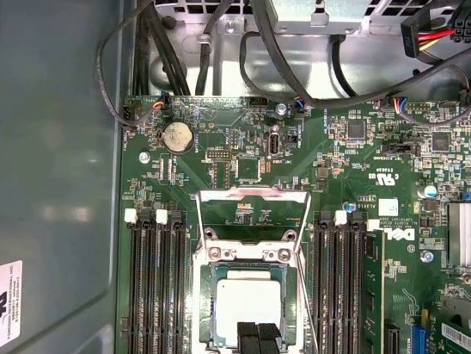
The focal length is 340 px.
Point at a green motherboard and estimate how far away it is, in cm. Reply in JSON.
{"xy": [247, 170], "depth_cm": 23.6}
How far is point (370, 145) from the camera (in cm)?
23.4
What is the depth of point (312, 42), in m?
0.251
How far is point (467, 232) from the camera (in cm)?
21.8
